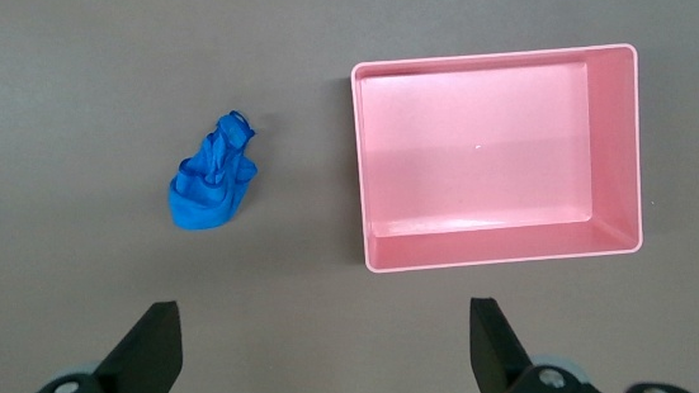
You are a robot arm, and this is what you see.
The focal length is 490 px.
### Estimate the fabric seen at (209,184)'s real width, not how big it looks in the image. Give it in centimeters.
It's about 8.4 cm across.

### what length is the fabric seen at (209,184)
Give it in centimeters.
close to 16.0 cm

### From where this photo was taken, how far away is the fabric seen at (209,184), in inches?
The fabric seen at (209,184) sits about 24.5 in away.

